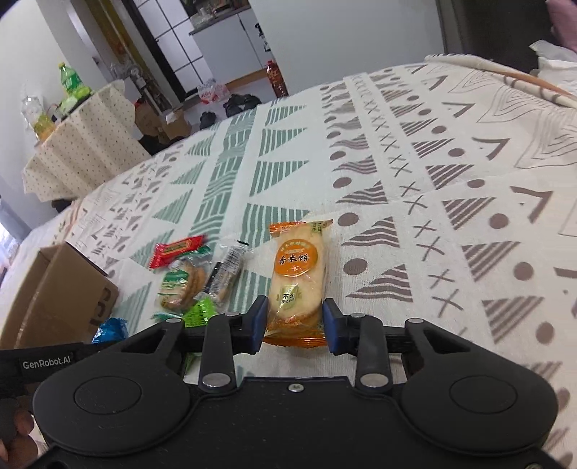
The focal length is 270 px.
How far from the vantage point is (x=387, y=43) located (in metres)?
1.05

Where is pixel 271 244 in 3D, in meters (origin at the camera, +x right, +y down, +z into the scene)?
(-0.022, 0.007, 0.234)

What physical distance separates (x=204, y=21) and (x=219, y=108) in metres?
0.99

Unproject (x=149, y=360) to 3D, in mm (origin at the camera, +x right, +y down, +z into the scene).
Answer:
(-39, 33, 58)

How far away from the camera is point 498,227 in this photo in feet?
0.52

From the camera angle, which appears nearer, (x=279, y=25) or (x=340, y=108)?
(x=340, y=108)

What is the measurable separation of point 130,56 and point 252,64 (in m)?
1.59

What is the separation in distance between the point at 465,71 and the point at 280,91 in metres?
1.54

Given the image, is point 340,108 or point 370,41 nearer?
point 340,108

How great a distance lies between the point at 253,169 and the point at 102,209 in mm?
435

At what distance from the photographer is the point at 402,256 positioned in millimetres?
180

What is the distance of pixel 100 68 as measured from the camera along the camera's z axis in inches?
73.35

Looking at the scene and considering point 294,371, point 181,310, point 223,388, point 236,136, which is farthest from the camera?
point 236,136

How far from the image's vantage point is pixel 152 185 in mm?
441

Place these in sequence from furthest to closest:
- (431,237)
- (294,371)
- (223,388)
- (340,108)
(340,108) → (431,237) → (294,371) → (223,388)

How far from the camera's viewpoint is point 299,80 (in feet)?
4.21

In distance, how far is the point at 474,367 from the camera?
0.05 metres

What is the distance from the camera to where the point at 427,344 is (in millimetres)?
69

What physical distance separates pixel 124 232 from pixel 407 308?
1.352ft

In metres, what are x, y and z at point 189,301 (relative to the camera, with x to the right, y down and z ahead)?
(-0.089, 0.054, 0.209)

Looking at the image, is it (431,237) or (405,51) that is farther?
(405,51)

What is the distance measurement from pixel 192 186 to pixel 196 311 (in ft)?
0.79

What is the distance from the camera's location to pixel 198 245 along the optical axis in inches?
10.18
